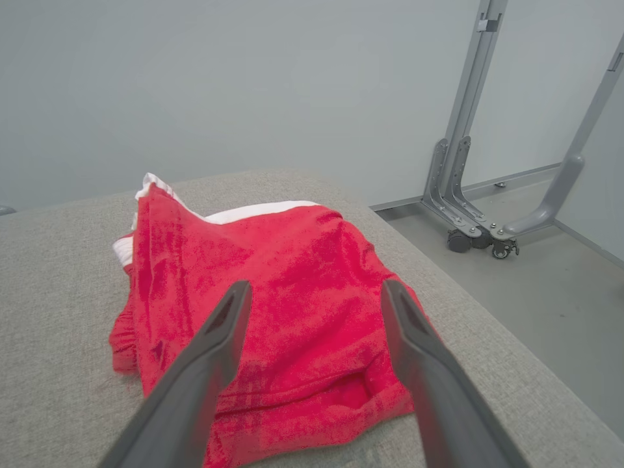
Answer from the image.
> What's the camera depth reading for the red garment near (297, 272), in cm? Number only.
17.0
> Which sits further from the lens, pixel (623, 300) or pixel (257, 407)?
pixel (623, 300)
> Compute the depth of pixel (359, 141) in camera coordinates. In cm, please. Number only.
75.7
